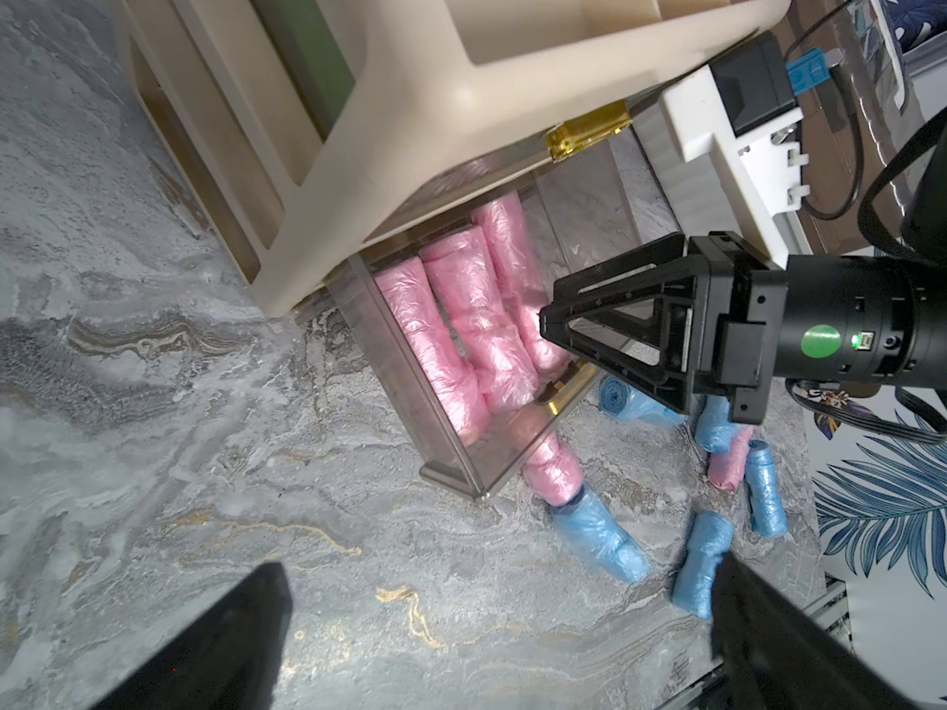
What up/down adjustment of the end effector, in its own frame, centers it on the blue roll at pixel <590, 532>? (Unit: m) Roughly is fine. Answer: 0.22 down
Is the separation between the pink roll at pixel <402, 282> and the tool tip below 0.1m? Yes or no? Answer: No
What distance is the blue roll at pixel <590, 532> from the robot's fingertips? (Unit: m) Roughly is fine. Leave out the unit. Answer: 0.31
